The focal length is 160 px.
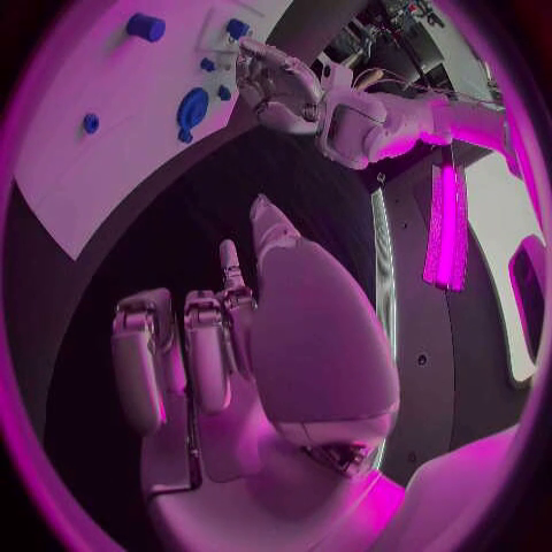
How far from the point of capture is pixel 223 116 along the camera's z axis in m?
0.274

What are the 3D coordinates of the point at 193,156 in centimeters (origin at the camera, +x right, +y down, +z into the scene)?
(-19.0, -23.3, 31.0)

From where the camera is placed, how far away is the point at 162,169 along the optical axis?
23.8cm

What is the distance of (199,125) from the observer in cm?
22.8

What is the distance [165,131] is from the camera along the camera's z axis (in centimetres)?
16.3

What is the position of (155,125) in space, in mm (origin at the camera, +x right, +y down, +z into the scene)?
(-159, -165, 139)

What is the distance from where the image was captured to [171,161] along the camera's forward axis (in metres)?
0.249

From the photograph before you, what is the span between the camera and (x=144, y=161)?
162 millimetres

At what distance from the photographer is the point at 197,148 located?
299 mm

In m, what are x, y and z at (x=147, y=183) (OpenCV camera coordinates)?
(-0.233, -0.140, 0.217)

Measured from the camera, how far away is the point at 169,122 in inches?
6.22

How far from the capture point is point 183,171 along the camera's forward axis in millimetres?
306
